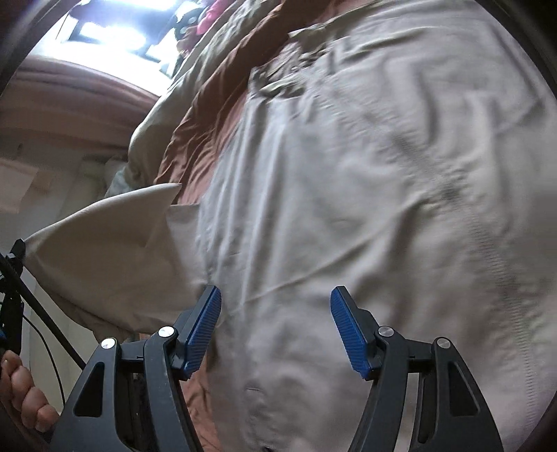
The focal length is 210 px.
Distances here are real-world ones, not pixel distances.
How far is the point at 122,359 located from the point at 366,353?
0.09m

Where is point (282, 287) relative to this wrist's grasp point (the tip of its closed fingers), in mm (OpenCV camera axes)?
(7, 10, 67)

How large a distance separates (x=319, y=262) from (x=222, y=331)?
153 mm

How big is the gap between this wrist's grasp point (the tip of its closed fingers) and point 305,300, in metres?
0.05

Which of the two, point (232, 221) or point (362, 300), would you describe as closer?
point (362, 300)

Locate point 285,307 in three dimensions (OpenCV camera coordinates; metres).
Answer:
(0.010, 0.063, 0.187)

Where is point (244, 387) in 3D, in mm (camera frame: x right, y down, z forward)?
(-30, 157, 188)

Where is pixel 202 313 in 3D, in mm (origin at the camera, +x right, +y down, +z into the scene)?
(-32, 35, 91)

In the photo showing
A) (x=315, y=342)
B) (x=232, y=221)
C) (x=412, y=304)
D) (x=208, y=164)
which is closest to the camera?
(x=412, y=304)

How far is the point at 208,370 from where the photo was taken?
0.25 metres

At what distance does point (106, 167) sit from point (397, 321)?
166.4 cm

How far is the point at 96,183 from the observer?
117.6 cm

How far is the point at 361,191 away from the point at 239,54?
19.01 inches

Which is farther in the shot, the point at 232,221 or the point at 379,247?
the point at 232,221

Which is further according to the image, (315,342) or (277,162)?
(277,162)

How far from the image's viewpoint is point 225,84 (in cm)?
43.7

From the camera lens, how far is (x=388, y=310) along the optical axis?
118 millimetres

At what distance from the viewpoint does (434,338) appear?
8.8cm

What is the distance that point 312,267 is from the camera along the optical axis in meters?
0.18

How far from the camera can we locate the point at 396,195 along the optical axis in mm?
131

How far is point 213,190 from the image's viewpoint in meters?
0.37

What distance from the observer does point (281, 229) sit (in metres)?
0.22

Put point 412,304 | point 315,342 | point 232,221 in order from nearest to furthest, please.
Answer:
point 412,304
point 315,342
point 232,221

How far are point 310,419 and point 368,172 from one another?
0.654ft

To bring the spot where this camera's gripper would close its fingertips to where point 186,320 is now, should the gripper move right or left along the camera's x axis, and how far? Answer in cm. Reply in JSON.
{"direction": "left", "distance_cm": 3.9}

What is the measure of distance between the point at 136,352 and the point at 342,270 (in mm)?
138

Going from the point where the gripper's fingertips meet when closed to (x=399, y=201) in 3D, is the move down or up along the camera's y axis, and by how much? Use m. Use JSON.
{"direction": "up", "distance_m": 0.059}
